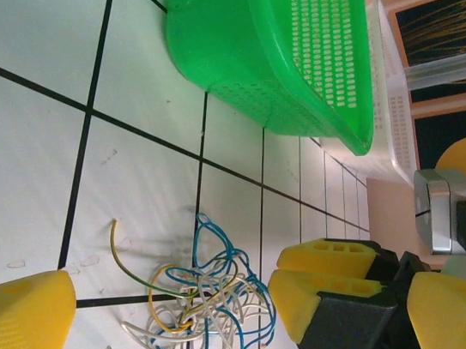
Work out how far left or right the white basket near column 390, row 160 is from the claw. (in centimetres)
right: 19.7
How far must you still advance to be level with the white basket near column 390, row 160? (in centimetres) Just the number.
32.6
hmm, the green basket near column 266, row 32... left of my hand or right?
right
How much does the wrist need to advance for the fingertips to be even with the green basket near column 266, row 32? (in centimetres) Just the number.
11.3
